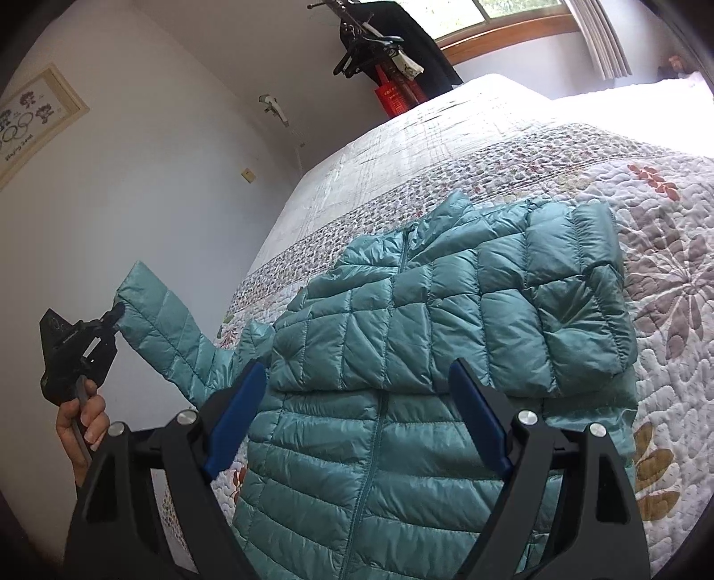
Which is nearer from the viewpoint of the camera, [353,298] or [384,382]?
[384,382]

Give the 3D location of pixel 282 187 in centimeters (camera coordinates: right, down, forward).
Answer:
(-54.2, -73.6, 173.4)

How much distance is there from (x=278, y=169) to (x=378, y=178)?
139.2 centimetres

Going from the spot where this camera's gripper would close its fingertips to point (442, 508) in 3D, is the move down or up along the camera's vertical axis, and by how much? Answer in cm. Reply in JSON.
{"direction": "down", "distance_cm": 12.3}

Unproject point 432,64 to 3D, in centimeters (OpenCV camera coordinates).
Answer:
(38.3, -123.1, 103.9)

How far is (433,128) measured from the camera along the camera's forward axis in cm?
63.4

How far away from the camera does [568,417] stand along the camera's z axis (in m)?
0.13

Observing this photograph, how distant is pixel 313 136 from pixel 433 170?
1.54m

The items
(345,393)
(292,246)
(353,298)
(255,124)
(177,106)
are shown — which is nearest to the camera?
(345,393)

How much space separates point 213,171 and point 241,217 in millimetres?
334

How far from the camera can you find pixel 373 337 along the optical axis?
0.28 meters

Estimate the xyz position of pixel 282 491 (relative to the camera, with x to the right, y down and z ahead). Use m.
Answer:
(-0.087, 0.219, 0.238)

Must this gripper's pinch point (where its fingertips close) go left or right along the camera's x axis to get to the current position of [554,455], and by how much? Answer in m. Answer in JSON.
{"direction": "right", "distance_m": 0.057}

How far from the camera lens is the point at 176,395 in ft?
2.99

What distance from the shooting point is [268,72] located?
1.31 m

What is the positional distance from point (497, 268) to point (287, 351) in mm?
270

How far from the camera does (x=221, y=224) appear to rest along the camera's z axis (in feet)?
4.32

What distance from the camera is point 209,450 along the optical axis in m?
0.06

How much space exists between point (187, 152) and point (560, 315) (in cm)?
171.0

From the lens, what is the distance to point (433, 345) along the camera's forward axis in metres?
0.23

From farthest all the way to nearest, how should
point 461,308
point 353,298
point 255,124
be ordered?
point 255,124, point 353,298, point 461,308

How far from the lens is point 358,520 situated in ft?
0.60

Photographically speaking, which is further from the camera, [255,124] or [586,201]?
[255,124]

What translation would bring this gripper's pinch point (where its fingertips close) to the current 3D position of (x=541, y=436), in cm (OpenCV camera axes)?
(5.2, 0.5, -7.0)

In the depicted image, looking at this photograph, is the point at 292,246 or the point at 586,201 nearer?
the point at 586,201

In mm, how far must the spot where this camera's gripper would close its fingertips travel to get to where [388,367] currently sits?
128

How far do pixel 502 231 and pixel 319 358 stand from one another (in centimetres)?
24.7
